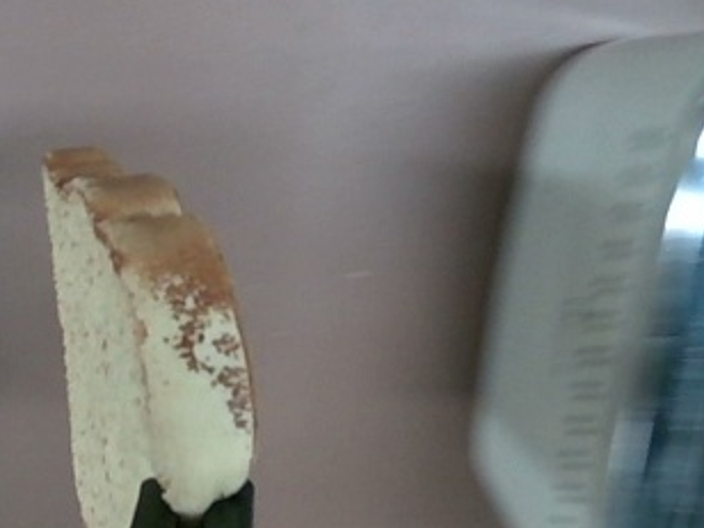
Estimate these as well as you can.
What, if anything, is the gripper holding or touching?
A slice of bread.
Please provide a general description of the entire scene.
A piece of food with a browned edge and a pale, porous face appears at the left, with dark gripper tips at the bottom of the view. On the right is part of a blurry, off-white object with rounded corners, a row of faint markings, and a shiny metallic and bluish area. Both are seen against a plain, pinkish-grey surface.
please estimate depth for the bread @ 140,364
In centimeters, please.
Approximately 14.1 cm.
Now determine: the point at 574,458 or the point at 184,364, which is farther from the camera?
The point at 574,458.
